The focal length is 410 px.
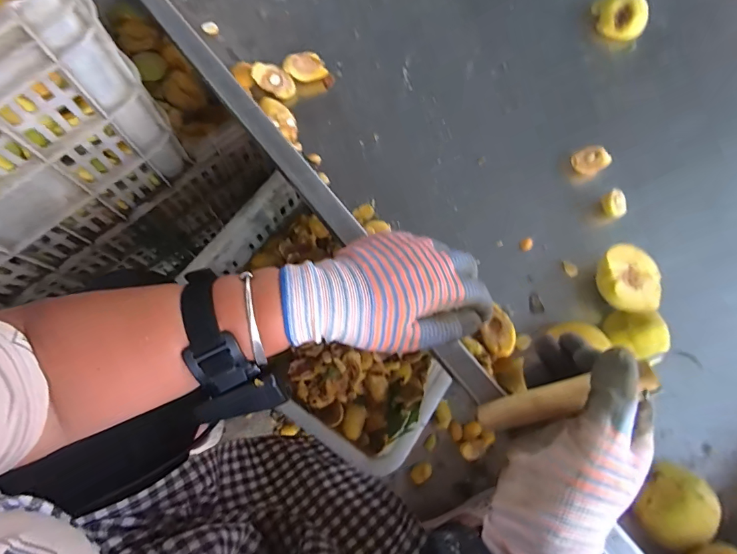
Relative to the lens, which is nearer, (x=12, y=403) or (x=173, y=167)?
(x=12, y=403)

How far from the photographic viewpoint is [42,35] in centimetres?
32.1

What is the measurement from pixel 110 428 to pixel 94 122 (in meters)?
0.291

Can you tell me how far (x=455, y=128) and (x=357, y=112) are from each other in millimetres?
111

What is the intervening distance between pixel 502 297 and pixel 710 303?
206 mm

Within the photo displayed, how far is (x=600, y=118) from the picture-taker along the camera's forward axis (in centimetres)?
46.6

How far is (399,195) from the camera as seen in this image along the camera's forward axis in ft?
1.406

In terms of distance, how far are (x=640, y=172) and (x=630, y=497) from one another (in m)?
0.355

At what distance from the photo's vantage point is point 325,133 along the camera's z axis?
0.443 meters

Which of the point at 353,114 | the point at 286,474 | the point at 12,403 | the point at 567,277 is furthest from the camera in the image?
the point at 286,474

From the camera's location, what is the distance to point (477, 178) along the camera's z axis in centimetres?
43.8

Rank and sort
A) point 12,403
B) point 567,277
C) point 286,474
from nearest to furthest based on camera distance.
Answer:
point 12,403 → point 567,277 → point 286,474

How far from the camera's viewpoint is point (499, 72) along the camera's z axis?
477 millimetres

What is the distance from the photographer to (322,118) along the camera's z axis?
449 mm

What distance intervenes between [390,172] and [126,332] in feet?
0.933

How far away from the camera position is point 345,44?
1.558ft

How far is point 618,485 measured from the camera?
0.736 feet

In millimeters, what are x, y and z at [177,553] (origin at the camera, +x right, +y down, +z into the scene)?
(-153, 221, 330)

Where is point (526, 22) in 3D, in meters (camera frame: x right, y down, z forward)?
(0.189, -0.304, 0.492)

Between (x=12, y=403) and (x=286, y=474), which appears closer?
(x=12, y=403)

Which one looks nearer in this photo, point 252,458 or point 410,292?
point 410,292

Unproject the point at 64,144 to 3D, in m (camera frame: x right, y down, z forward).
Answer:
(-0.293, -0.128, 0.396)

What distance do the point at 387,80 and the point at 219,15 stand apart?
22.0 cm
